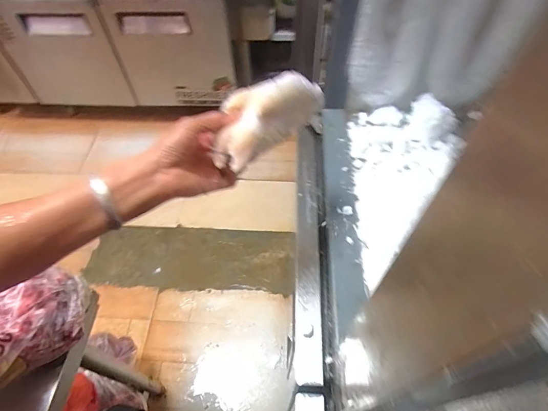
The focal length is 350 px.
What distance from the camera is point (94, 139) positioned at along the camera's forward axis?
2.188 m

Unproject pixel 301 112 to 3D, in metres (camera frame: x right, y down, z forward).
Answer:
(0.034, -0.115, 0.430)

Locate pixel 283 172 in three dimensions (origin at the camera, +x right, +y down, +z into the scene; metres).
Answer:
(0.051, -0.176, 1.869)

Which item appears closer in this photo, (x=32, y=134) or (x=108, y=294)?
(x=108, y=294)

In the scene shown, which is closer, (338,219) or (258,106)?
(258,106)

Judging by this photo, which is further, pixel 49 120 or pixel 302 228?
pixel 49 120

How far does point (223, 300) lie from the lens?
1.458 m

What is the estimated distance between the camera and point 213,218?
1671 mm

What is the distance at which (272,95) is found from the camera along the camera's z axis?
0.408m

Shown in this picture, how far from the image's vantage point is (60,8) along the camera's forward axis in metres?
1.403

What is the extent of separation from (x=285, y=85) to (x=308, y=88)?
0.029 meters

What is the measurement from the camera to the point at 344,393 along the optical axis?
0.448 meters

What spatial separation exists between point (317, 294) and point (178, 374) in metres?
0.977

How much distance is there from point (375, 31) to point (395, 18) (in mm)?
37

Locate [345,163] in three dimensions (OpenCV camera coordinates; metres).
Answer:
(0.139, -0.081, 0.672)

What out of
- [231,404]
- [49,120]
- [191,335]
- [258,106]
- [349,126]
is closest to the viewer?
[258,106]

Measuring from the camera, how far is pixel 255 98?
0.405 meters

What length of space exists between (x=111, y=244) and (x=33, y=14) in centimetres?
104.2

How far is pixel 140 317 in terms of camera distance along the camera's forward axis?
1.422 m

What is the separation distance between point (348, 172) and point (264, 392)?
98.6 centimetres

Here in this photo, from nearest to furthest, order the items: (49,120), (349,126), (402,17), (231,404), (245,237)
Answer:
(402,17), (349,126), (231,404), (245,237), (49,120)

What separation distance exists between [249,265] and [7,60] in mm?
1695

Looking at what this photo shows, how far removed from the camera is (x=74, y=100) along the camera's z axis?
218.5 cm
